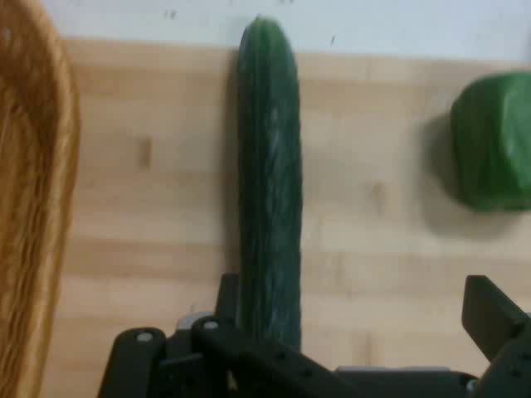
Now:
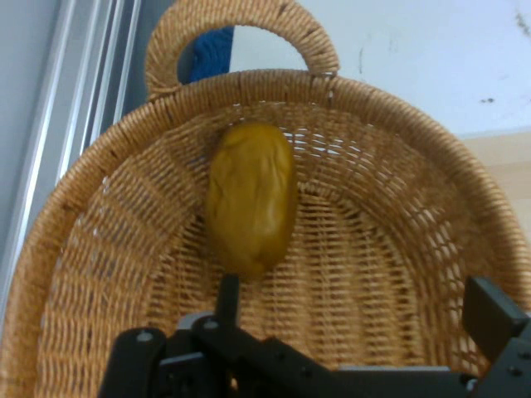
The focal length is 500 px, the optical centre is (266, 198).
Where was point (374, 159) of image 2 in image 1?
[0, 22]
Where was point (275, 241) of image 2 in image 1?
out of view
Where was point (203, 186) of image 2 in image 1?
out of view
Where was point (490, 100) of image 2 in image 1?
[158, 0]
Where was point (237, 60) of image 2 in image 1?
out of view
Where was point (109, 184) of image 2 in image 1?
out of view
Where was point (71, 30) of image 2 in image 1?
out of view
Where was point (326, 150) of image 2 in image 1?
out of view
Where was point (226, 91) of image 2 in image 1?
out of view
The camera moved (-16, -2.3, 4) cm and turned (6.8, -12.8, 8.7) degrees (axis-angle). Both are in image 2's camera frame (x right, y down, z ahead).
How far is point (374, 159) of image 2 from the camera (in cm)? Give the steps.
Same point in image 1: (0, 22)
Lens distortion: small
Without the rotation = (0, 22) rotated by (-6.8, 12.8, -8.7) degrees = (119, 128)
Parallax in x = 119 - 374 = -255 px
Pixels from centre = 119 - 266 = -147 px
Depth = (focal length · move right - pixels from centre · move ahead) / parallax = (500 · (-16) - (-147) · 4) / (-255) = (-8000 - (-588)) / (-255) = -7412 / (-255) = 29.1 cm
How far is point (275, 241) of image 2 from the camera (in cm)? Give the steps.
Same point in image 1: out of view, so can't triangulate
Depth ≈ 27.3 cm
